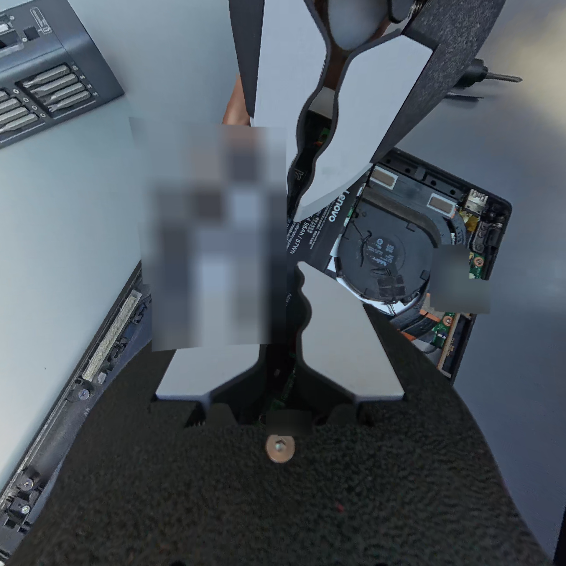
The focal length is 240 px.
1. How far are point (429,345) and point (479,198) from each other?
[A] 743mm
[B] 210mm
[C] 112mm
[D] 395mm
[C]
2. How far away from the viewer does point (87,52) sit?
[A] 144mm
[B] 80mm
[A]
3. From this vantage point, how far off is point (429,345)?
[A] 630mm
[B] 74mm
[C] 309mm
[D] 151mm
[D]
